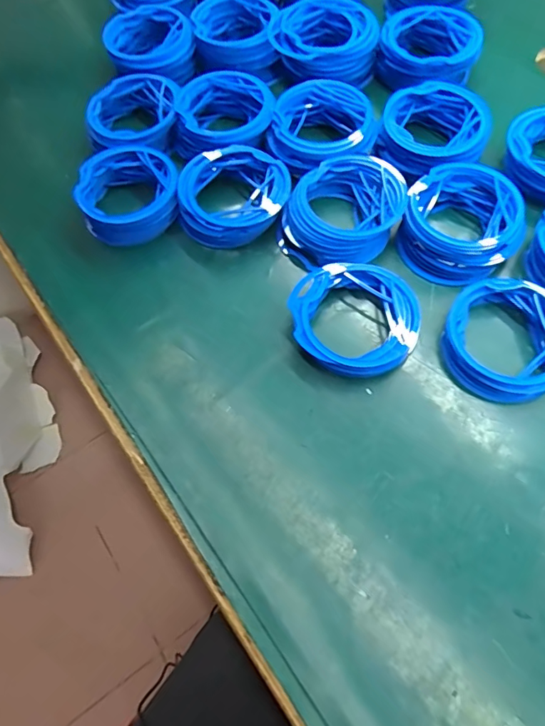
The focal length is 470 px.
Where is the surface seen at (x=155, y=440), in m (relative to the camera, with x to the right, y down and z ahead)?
(-0.092, 0.061, 0.366)

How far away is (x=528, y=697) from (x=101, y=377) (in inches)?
14.61

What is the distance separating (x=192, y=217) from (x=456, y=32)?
358mm

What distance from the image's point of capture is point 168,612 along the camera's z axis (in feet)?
3.472

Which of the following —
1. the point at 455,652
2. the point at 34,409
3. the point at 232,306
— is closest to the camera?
the point at 455,652

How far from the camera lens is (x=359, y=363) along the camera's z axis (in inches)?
14.66

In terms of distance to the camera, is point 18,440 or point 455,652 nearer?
point 455,652

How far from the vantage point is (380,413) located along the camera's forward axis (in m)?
0.369

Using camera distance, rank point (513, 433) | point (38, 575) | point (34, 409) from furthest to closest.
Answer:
point (34, 409), point (38, 575), point (513, 433)

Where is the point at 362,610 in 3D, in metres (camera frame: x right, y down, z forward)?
(0.060, 0.165, 0.311)

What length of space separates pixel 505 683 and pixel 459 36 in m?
0.591

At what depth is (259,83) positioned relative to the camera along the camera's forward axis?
1.598 ft

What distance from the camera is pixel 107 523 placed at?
43.02 inches

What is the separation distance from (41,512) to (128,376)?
867 mm

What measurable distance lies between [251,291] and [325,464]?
0.170 metres

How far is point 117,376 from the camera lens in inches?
15.36

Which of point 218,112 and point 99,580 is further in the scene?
point 99,580

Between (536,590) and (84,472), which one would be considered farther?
(84,472)

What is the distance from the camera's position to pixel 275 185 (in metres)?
0.440

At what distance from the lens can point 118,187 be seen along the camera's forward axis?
1.589 ft

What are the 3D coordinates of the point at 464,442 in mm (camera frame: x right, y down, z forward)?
(144, 60, 353)

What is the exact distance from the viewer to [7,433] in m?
1.127

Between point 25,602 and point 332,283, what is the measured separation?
1.072m
